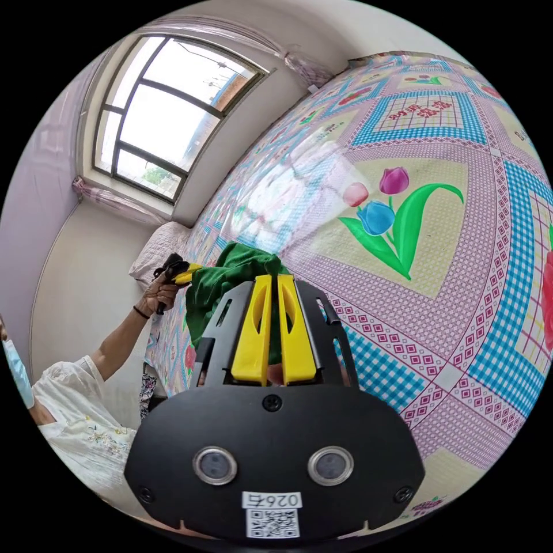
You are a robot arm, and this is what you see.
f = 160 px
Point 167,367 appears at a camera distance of 890 millimetres.
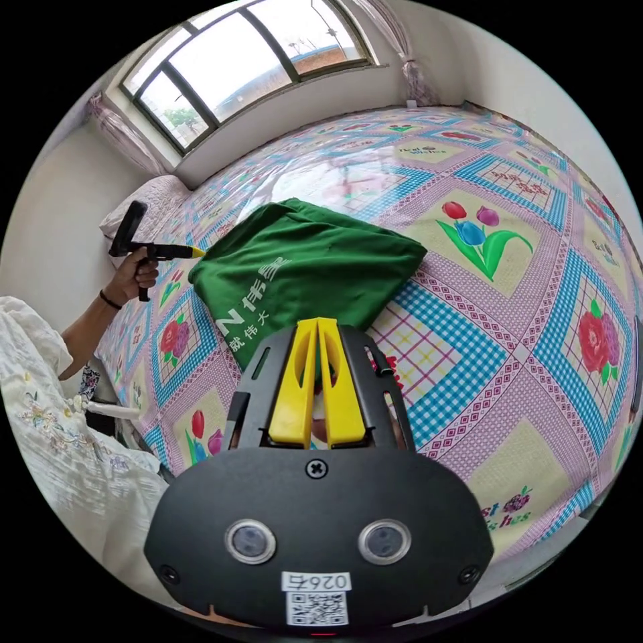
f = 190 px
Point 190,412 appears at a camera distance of 324 millimetres.
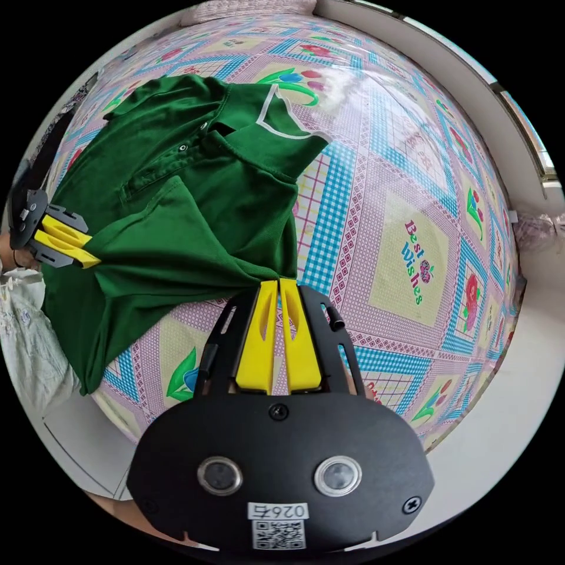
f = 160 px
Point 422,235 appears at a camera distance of 255 millimetres.
